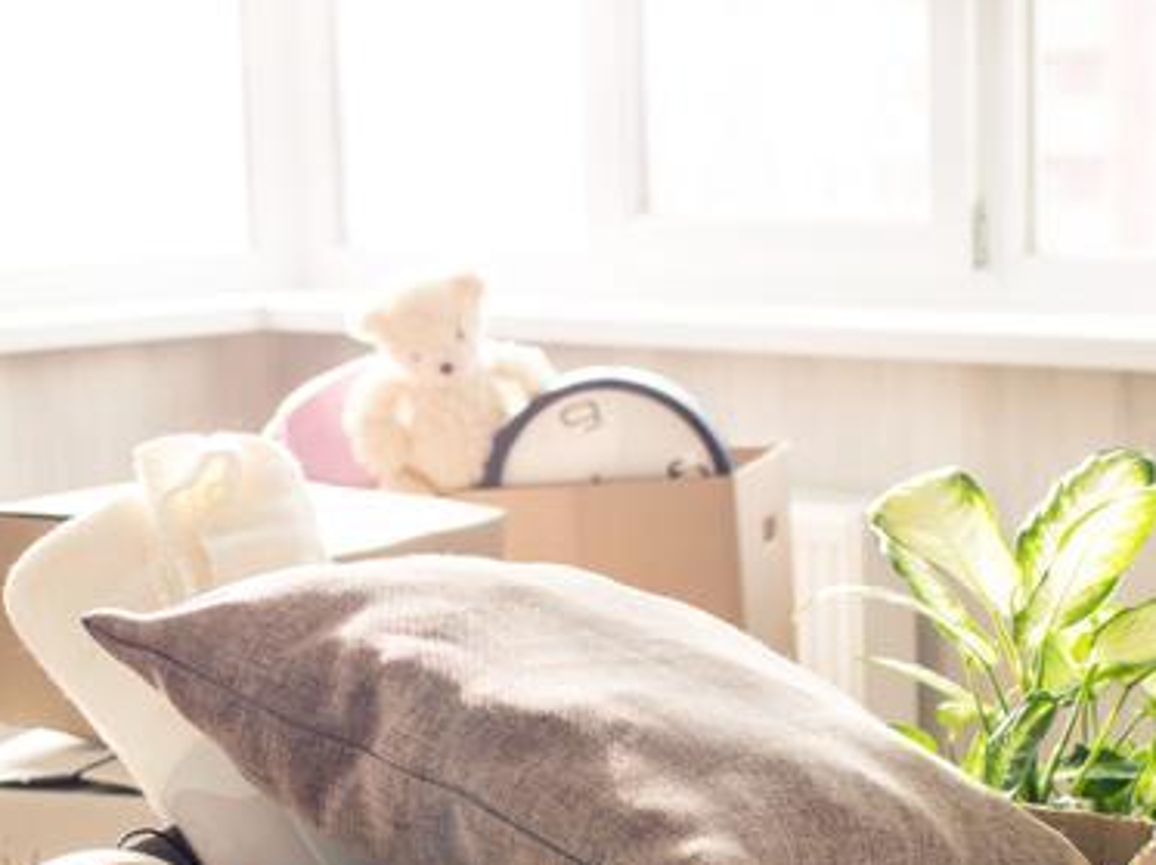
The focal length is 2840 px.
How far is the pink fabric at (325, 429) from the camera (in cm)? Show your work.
Edge pixels: (361, 353), (361, 488)
Physical size ≈ 13.7 cm
Apparent size = 488 - 353 = 135 px
Distance = focal length · physical size / apparent size = 2840 · 13.7 / 135 = 288.2 cm
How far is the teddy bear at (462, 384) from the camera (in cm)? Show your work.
Edge pixels: (450, 272), (450, 495)
Physical size ≈ 21.6 cm
Apparent size = 495 - 272 = 223 px
Distance = focal length · physical size / apparent size = 2840 · 21.6 / 223 = 275.1 cm
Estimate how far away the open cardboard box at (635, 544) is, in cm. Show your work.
Edge pixels: (472, 497), (789, 482)
Physical size ≈ 29.4 cm
Apparent size = √((789 - 472)² + (497 - 482)²) = 317 px
Distance = focal length · physical size / apparent size = 2840 · 29.4 / 317 = 263.4 cm
